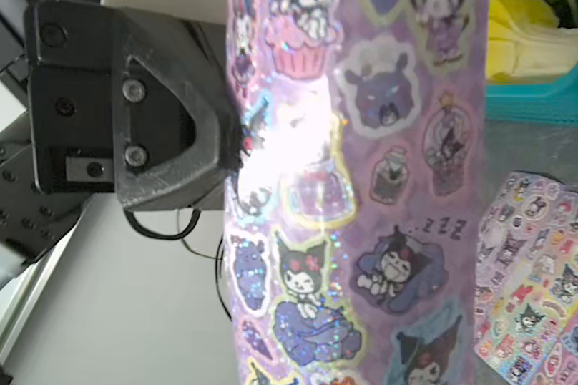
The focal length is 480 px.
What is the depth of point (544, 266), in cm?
43.9
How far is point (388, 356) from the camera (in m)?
0.126
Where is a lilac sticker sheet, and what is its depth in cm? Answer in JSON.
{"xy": [357, 26], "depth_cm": 10.2}
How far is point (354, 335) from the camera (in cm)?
12.3
